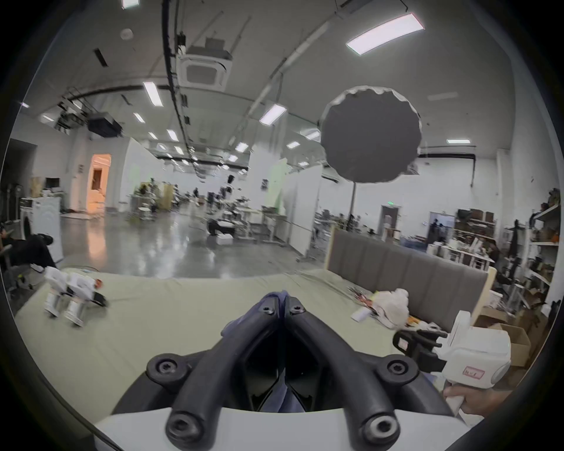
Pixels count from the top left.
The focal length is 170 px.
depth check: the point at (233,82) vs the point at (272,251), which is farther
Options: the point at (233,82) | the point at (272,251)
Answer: the point at (233,82)
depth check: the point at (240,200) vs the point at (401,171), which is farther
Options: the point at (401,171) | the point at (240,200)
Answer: the point at (240,200)
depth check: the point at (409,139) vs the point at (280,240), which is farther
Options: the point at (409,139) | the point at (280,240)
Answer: the point at (280,240)
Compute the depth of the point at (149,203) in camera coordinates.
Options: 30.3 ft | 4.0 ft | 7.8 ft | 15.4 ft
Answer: 15.4 ft
